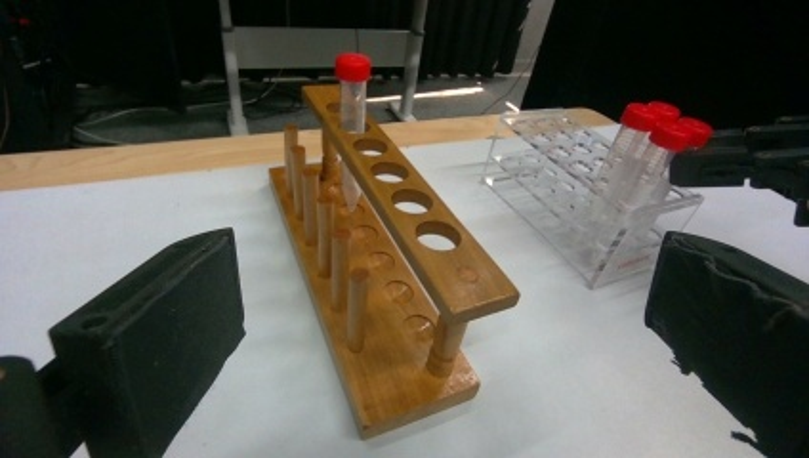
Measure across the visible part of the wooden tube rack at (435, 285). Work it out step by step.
Actual size ~ 17.3 cm
Opposite edges: (356, 133), (454, 404)
Apparent size = sqrt((454 - 356)**2 + (404 - 133)**2) = 288 px
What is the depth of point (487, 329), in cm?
27.3
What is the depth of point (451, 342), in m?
0.204
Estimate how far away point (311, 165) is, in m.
0.369
